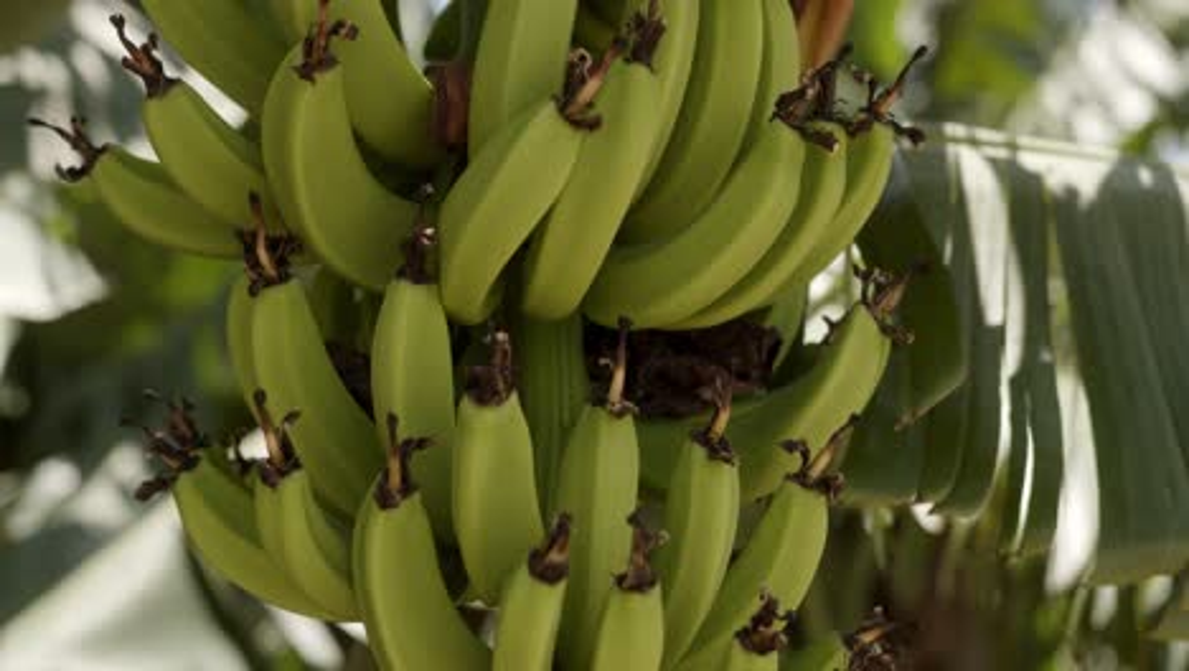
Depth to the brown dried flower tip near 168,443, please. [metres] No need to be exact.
approx. 1.28 m
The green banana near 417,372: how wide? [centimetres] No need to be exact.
approx. 4 cm
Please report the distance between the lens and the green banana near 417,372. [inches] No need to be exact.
approx. 49 in
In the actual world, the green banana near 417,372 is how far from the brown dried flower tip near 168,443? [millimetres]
approx. 134 mm
